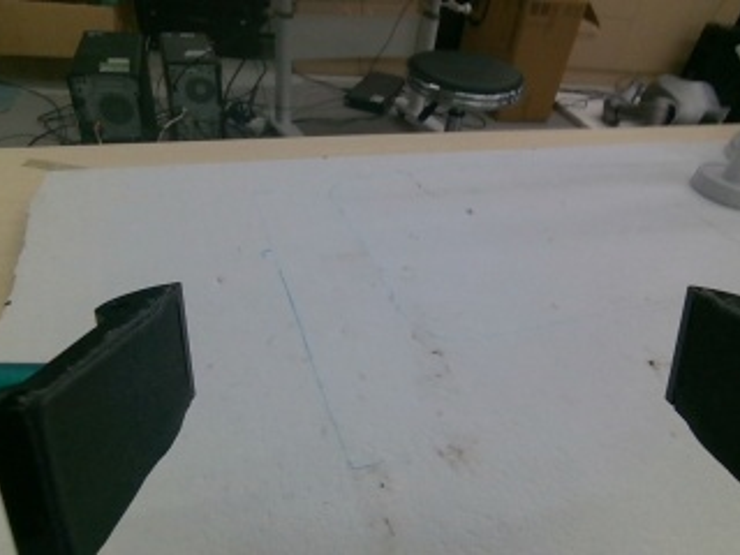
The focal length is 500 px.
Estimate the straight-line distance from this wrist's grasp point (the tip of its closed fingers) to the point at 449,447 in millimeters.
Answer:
115

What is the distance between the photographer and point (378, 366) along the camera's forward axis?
0.779ft

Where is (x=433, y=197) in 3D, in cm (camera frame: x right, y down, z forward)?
(4.7, -5.9, 36.9)

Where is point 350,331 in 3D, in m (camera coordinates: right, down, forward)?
(-0.010, 0.027, 0.253)

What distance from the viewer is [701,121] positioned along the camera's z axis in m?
2.117

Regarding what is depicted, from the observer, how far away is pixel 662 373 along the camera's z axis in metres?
0.255

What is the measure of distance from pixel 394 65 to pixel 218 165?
228.3 cm

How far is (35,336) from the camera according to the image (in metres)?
0.227

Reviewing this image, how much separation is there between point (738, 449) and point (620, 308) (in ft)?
0.768

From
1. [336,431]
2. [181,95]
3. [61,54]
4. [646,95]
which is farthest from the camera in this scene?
[646,95]

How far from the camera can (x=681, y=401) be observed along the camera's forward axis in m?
0.091

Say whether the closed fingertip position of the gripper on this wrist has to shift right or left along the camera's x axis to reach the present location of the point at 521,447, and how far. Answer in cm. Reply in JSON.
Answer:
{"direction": "right", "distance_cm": 5.3}

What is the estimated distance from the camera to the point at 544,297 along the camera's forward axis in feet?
0.959

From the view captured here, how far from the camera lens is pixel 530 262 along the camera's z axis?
1.046ft

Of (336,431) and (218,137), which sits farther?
(218,137)

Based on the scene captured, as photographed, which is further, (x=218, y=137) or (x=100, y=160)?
(x=218, y=137)

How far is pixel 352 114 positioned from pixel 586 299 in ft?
6.512

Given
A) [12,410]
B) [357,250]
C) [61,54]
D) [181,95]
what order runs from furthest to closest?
[61,54], [181,95], [357,250], [12,410]

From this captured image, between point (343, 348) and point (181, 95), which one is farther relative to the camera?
point (181, 95)

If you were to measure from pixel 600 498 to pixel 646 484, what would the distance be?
24mm

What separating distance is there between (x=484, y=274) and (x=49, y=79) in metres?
2.437

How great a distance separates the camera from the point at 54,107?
1917 millimetres

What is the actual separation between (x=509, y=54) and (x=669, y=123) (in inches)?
29.38

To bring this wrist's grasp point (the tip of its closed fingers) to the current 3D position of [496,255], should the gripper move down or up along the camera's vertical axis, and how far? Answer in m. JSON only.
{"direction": "up", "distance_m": 0.022}

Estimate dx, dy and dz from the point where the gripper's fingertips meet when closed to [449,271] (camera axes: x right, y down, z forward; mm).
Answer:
(36, -11, 188)

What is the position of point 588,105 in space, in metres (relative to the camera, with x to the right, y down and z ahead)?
(1.099, -0.867, 2.491)

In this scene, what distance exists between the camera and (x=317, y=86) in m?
2.345
